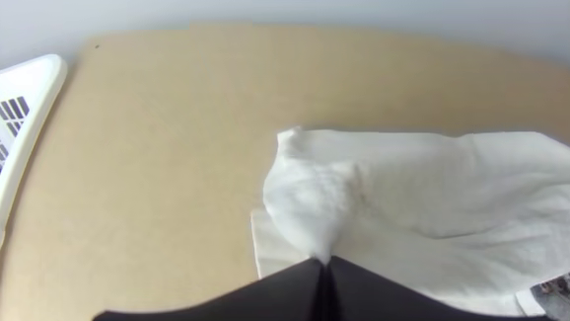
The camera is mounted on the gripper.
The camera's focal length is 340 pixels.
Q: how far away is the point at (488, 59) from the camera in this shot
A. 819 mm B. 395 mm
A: B
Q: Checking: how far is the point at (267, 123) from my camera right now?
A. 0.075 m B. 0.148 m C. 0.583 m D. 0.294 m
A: D
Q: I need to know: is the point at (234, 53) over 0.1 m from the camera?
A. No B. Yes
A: B
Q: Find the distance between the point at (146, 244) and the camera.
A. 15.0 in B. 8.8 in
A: B
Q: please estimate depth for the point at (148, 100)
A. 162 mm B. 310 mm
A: B
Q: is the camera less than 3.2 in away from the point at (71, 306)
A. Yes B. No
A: B
